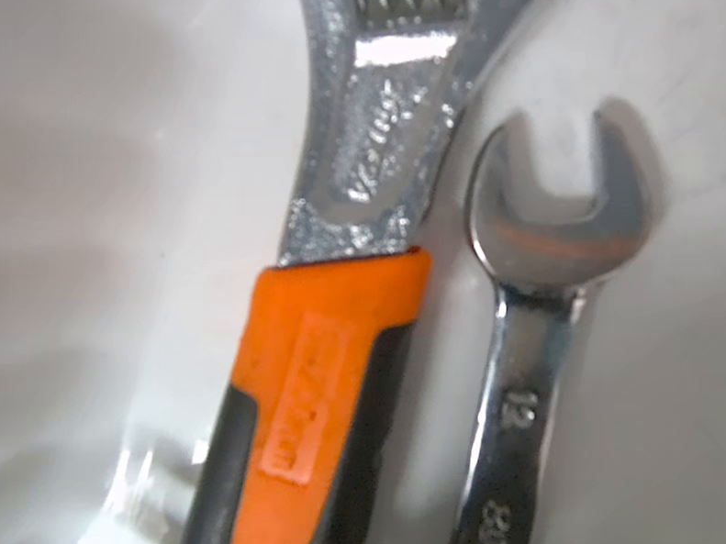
hey which is further back, the spot at pixel 110,444 or the spot at pixel 243,416
the spot at pixel 110,444
need distance the spot at pixel 257,380 to the spot at pixel 110,444
Answer in meters.
Close to 0.036 m.
Find the depth of the spot at pixel 713,53. Answer in meters.
About 0.081 m from the camera.
So how far away from us is the spot at pixel 240,205 in this picture (meters)?
Its depth is about 0.099 m.
distance camera the spot at pixel 257,380
Answer in meters.
The spot at pixel 257,380 sits about 0.088 m away.
How far is the spot at pixel 529,466 from where the picture was taken (meters)?
Maybe 0.091 m.
